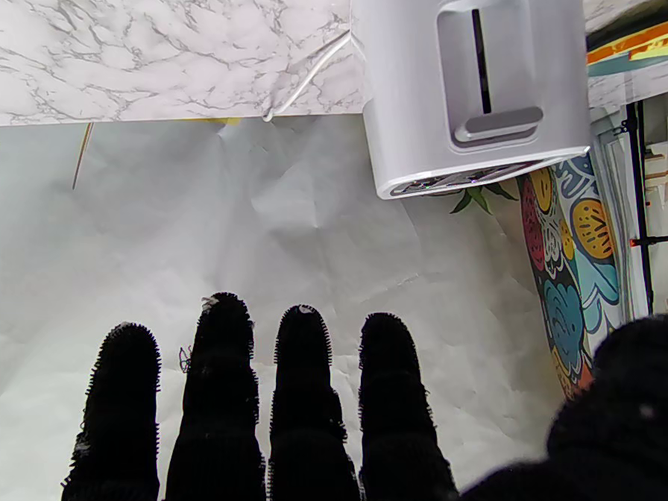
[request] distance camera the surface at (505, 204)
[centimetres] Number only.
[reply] 119.3
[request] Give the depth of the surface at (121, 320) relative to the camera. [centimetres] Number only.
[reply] 73.8
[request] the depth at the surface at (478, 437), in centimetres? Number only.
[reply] 101.4
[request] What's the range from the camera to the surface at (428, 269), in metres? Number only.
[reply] 1.049
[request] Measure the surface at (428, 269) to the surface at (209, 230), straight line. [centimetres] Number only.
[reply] 54.6
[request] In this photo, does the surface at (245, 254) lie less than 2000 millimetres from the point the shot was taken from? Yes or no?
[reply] Yes
